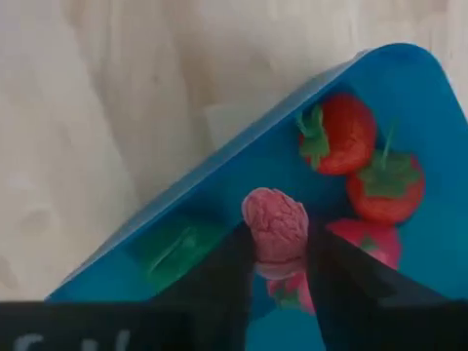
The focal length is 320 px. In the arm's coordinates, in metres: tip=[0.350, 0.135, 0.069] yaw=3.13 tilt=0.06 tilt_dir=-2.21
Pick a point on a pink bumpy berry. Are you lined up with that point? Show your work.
Pink bumpy berry: at (275, 224)
Where the gripper would land: (282, 230)
Gap right in the image ≈ -0.004 m
Gap up in the image ≈ 0.007 m
Image right, in the arm's axes = (cos(yaw), sin(yaw)) = (cos(3.13), sin(3.13)) = (-1.000, 0.012)
Image up, in the arm's axes = (-sin(yaw), cos(yaw)) = (-0.012, -1.000)
Move = gap right × image right + gap up × image up = -0.004 × (-1.000, 0.012) + 0.007 × (-0.012, -1.000) = (0.004, -0.007) m
Goal = tip + move = (0.350, 0.135) + (0.004, -0.007) = (0.354, 0.128) m
Distance to move = √(0.004² + (-0.007)²) = 0.008 m
Lined up (within 0.02 m)? 0.008 < 0.02, so yes
